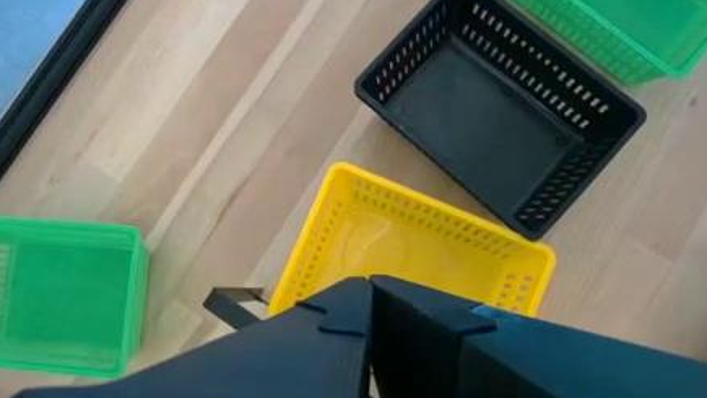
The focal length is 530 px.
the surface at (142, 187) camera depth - 17 in
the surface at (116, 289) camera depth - 17 in
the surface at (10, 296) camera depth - 17 in
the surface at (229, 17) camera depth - 19 in
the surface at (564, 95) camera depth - 15 in
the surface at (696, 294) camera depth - 17 in
